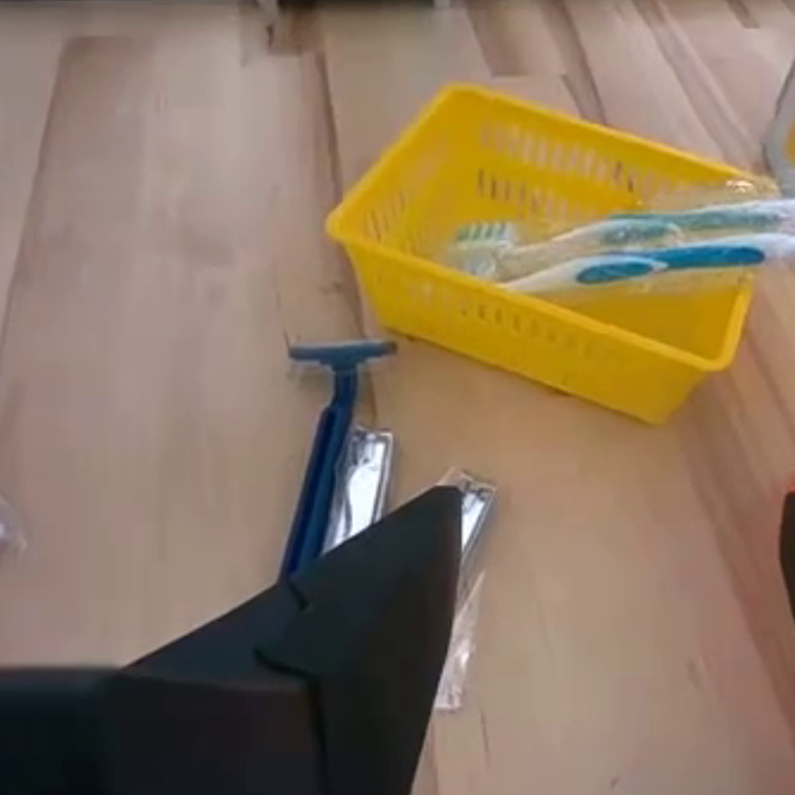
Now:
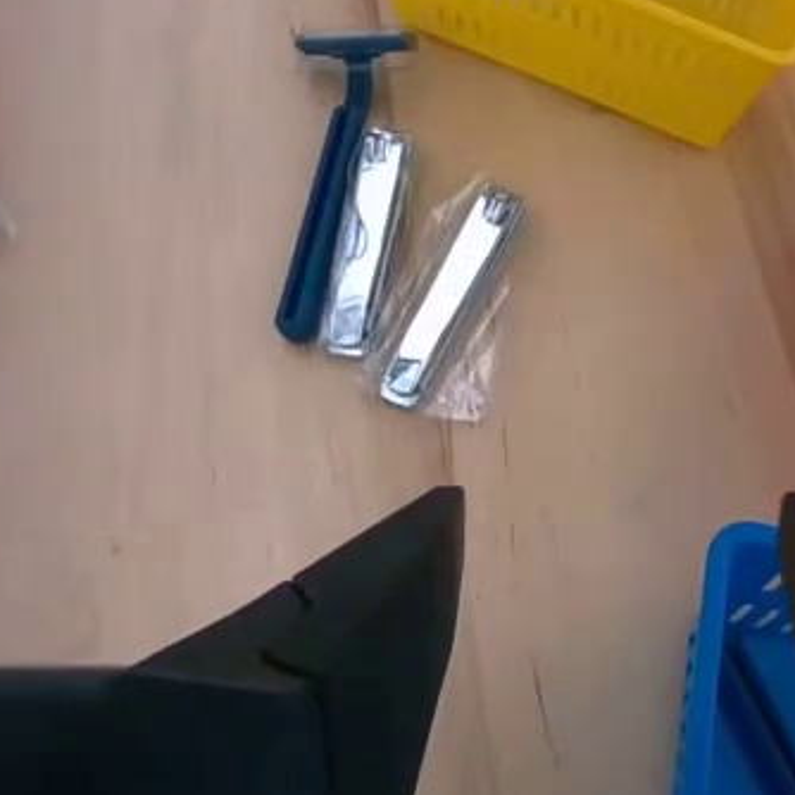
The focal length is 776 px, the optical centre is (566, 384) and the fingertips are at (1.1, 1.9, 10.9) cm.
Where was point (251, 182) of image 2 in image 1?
[247, 480]
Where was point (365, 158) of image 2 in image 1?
[351, 456]
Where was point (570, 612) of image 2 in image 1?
out of view
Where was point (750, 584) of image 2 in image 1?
out of view
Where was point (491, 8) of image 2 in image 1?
[460, 320]
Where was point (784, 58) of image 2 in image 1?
[714, 365]
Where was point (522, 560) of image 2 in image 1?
out of view
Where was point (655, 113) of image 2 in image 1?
[609, 397]
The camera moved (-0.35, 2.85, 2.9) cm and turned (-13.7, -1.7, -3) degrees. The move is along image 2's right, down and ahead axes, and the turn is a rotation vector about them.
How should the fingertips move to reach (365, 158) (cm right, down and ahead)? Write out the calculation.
Same point in image 1: (351, 456)
Lens distortion: small
Corrected for the turn = (351, 456) rotated by (13.7, 1.7, 3) degrees = (375, 259)
Disparity in y = 259 − 158 = 101 px
Pixels from centre = 259 − 384 = -125 px
Depth = (focal length × move down − pixels from centre × move ahead) ÷ disparity = (776 × 2.85 − (-125) × 2.9) ÷ 101 = (2211.6 − (-362.5)) ÷ 101 = 2574.1 ÷ 101 = 25.5 cm
Right of the camera = (x − centre x) × depth ÷ focal length = (365 − 566) × 25.5 ÷ 776 = -6.6 cm
Down from the camera = (y − centre y) × depth ÷ focal length = (158 − 384) × 25.5 ÷ 776 = -7.4 cm
From the fingertips = (right, down, depth) − fingertips = (-6.6, -7.4, 25.5) − (1.1, 1.9, 10.9) = (-7.7, -9.3, 14.6) cm
Between the fingers? no
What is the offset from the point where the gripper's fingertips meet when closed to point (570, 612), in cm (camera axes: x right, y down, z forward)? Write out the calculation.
Same point in image 1: out of view, so can't triangulate
Depth by eye ≈ 20.9 cm
Right of the camera = (x − centre x) × depth ÷ focal length = (570 − 566) × 20.9 ÷ 776 = 0.1 cm
Down from the camera = (y − centre y) × depth ÷ focal length = (612 − 384) × 20.9 ÷ 776 = 6.1 cm
From the fingertips = (right, down, depth) − fingertips = (0.1, 6.1, 20.9) − (1.1, 1.9, 10.9) = (-1.0, 4.2, 10.0) cm
Between the fingers? no
